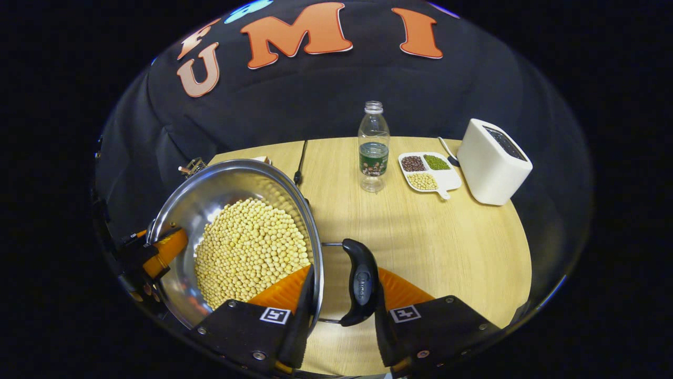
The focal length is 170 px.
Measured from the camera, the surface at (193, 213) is 8.0 in away.
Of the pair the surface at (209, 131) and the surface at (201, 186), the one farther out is the surface at (209, 131).
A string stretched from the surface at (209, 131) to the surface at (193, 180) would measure 24.8 in.
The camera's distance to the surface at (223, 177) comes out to 7.8 in.
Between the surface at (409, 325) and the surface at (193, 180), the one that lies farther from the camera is the surface at (193, 180).
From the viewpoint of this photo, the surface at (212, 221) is 8.5 in away.
